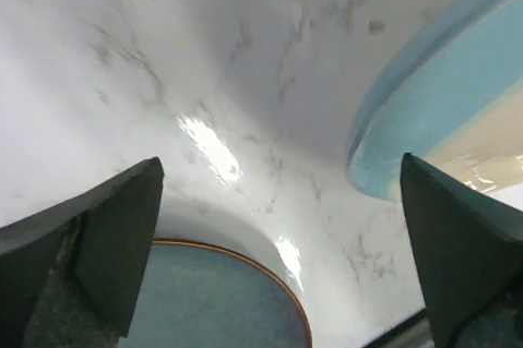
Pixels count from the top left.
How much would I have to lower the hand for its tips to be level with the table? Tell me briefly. The drop is 88 millimeters.
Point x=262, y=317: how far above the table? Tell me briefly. It's 18 millimeters up.
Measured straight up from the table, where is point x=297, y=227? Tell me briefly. It's 0 millimeters up.
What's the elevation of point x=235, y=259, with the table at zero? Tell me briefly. Its height is 26 millimeters.
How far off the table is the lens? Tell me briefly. The camera is at 218 millimeters.
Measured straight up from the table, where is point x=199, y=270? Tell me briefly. Its height is 17 millimeters.
